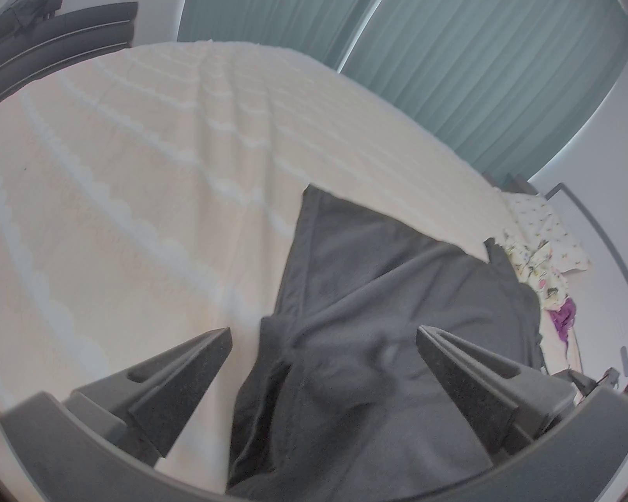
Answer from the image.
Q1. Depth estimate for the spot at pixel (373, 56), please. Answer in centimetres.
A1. Maybe 95.3 cm.

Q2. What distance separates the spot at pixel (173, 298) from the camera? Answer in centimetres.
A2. 10.6 cm or so.

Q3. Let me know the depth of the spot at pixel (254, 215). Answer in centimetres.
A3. 15.7 cm, roughly.

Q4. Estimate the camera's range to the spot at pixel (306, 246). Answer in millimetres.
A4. Estimated at 160 mm.

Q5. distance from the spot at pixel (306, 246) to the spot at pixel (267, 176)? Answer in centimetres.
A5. My estimate is 8.2 cm.

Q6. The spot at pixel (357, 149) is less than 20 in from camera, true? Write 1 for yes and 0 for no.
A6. 1

